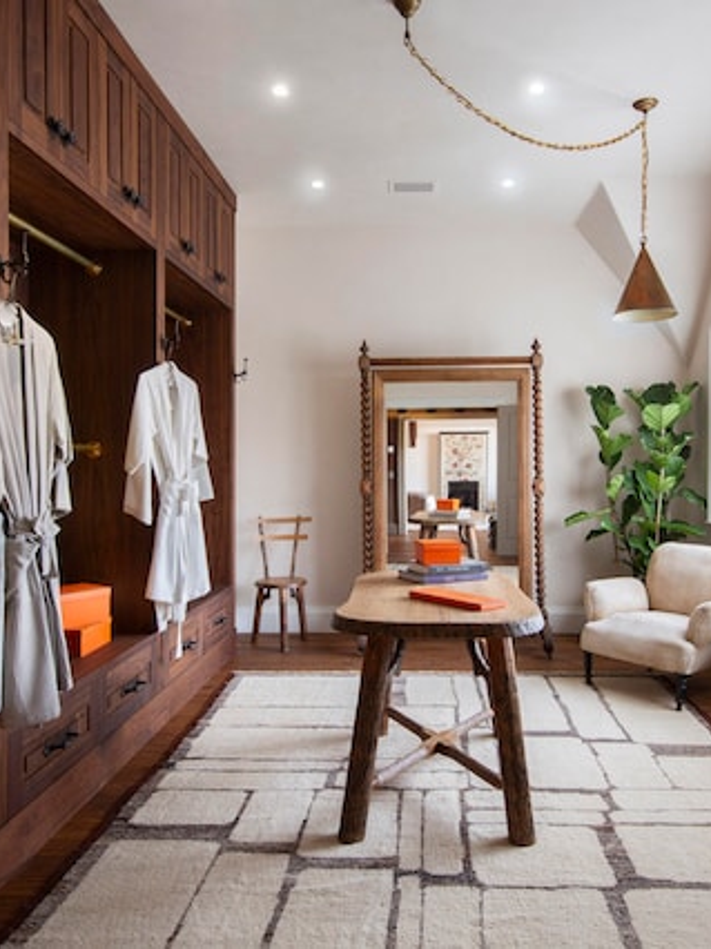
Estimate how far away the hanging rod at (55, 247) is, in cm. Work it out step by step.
Edges: (8, 215), (101, 274)
Actual size: about 45.6 cm
Size in pixels = sqrt((101 - 8)^2 + (274 - 215)^2) = 110 px
Focal length: about 660 px
Distance from the camera = focal length * actual size / size in pixels = 660 * 45.6 / 110 = 273.6 cm
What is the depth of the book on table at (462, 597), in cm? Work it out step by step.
Edges: (410, 590), (503, 607)
Actual size: about 31.8 cm
Size in pixels = sqrt((503 - 410)^2 + (607 - 590)^2) = 95 px
Distance from the camera = focal length * actual size / size in pixels = 660 * 31.8 / 95 = 220.9 cm
